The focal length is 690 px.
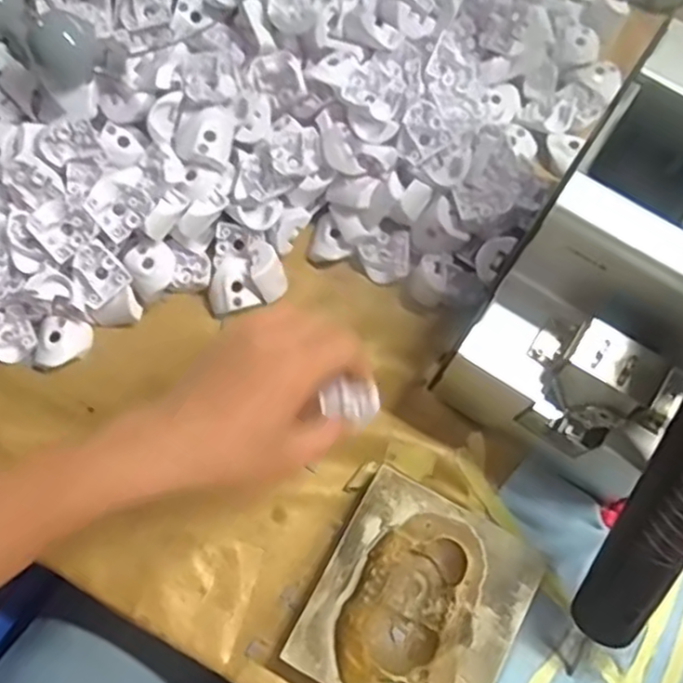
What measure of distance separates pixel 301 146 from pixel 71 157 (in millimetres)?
137

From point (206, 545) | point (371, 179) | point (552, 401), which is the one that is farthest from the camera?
point (371, 179)

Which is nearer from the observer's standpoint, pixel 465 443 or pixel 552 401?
pixel 552 401

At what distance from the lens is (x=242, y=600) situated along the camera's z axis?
1.247ft

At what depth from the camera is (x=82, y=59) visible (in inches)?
15.44

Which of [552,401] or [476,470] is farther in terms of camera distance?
[476,470]

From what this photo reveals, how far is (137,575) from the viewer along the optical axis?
14.95 inches

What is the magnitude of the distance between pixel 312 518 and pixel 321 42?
29.2cm

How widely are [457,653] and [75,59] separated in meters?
0.385

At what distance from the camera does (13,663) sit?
17.58 inches

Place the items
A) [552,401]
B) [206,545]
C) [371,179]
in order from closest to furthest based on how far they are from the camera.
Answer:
1. [552,401]
2. [206,545]
3. [371,179]

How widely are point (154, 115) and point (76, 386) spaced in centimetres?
16.8

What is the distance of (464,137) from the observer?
447 mm

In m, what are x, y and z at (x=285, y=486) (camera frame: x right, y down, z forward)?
(-0.033, 0.085, 0.399)

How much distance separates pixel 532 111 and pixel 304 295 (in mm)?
213

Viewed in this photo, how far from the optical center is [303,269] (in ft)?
1.476

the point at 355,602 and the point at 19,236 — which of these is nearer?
the point at 355,602

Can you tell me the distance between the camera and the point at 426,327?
0.441 m

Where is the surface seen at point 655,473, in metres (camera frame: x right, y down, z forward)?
(0.141, 0.060, 0.314)

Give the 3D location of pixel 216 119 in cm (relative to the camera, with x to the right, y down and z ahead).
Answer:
(-7.6, -13.4, 42.2)

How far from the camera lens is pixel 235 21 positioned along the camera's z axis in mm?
453

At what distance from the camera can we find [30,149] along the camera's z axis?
1.308 feet

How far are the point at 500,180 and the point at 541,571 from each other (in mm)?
234
